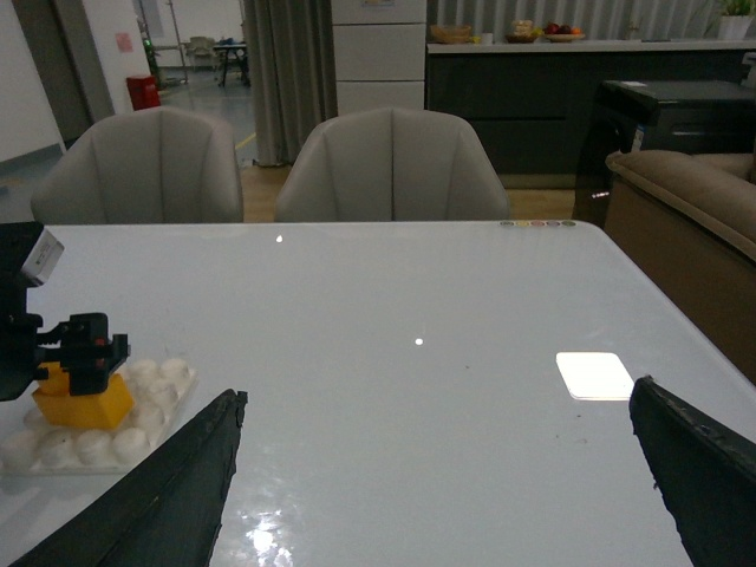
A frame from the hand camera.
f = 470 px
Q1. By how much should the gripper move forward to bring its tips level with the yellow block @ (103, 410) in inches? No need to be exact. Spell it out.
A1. Eight inches.

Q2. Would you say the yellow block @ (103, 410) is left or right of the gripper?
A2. Left.

